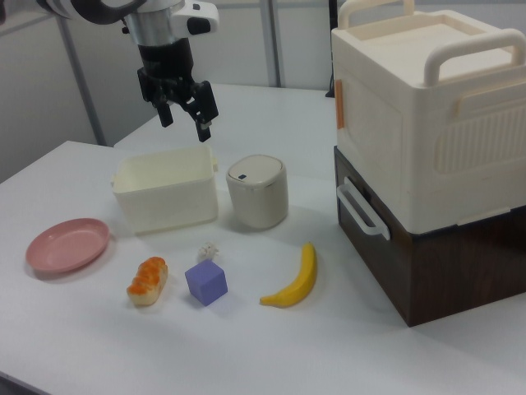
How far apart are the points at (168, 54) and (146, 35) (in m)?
0.041
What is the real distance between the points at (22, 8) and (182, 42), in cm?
21.2
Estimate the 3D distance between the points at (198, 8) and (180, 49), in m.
0.063
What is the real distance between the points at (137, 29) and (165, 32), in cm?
3.9
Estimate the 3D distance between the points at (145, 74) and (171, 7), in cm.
15.5
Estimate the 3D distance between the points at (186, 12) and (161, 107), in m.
0.195
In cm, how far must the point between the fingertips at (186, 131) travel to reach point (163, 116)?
4.9
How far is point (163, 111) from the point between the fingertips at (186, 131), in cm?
5.2
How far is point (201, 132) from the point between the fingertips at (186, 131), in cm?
5.2
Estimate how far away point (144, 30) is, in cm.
69.2
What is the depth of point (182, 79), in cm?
75.3
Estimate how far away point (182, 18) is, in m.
0.692
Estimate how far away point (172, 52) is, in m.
0.721
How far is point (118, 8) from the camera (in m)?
0.609
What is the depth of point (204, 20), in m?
0.701
